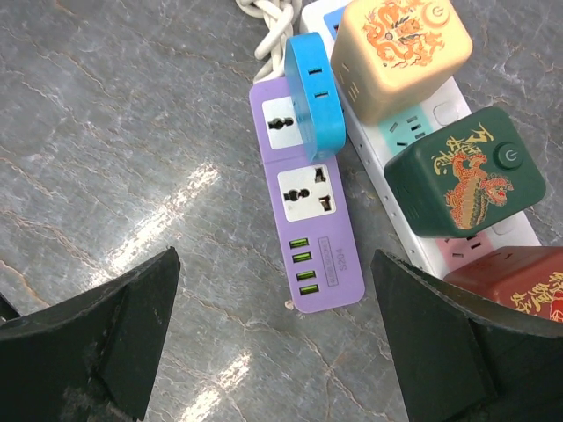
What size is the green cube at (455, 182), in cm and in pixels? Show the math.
Real size ~ 7.6 cm
Endpoints: (402, 210), (524, 147)
Apparent size = sqrt((524 - 402)**2 + (210 - 147)**2) = 137 px
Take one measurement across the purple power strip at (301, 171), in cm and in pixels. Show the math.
Real size ~ 15.6 cm
Endpoints: (281, 78), (331, 307)
Apparent size = sqrt((331 - 281)**2 + (307 - 78)**2) = 234 px
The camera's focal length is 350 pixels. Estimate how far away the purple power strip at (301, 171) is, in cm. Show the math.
Distance = focal length * real size / apparent size = 350 * 15.6 / 234 = 23.3 cm
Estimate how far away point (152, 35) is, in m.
0.272
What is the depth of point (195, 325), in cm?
25.2
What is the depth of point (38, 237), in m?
0.257
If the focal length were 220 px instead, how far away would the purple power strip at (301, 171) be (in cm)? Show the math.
Distance = focal length * real size / apparent size = 220 * 15.6 / 234 = 14.7 cm
